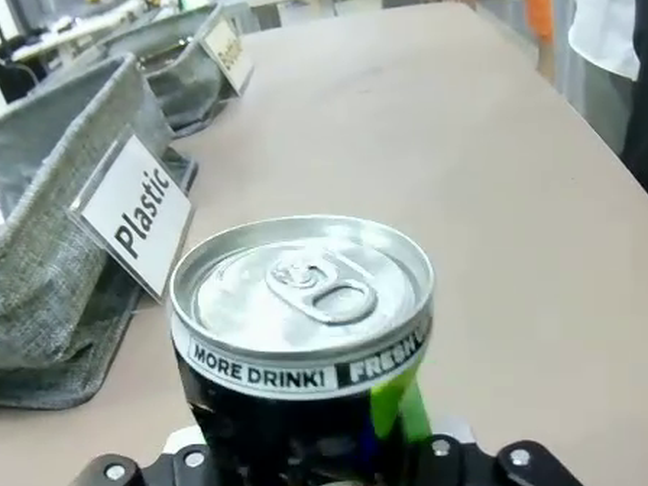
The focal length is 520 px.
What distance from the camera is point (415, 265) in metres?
0.11

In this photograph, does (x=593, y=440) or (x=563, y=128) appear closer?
(x=593, y=440)

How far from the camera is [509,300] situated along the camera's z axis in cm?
26.9

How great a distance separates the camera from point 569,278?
0.891ft

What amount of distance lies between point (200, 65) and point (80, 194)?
30.5 centimetres

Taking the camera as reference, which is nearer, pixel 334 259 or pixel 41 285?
pixel 334 259

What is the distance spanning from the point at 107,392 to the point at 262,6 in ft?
7.04

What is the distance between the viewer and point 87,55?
691mm

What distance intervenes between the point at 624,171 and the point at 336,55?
425mm

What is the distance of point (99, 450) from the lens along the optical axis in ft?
0.78

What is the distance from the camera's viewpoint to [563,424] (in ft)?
0.67

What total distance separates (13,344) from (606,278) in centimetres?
32.1

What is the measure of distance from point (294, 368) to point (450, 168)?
1.053 feet

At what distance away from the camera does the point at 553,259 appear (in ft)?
0.94

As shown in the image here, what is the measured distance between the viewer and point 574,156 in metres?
0.37

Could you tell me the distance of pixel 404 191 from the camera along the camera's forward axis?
0.37 meters

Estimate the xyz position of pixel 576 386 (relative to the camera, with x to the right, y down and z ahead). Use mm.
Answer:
(117, 65, 217)

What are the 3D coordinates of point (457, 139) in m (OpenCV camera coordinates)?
(0.111, -0.086, 0.419)

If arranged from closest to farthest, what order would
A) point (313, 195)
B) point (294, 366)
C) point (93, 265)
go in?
point (294, 366) < point (93, 265) < point (313, 195)

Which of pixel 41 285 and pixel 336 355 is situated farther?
pixel 41 285

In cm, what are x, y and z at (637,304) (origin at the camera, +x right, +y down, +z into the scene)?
(16.7, 3.2, 24.5)

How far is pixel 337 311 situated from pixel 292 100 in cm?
49.2

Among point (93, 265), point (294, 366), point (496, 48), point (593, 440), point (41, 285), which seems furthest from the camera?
point (496, 48)
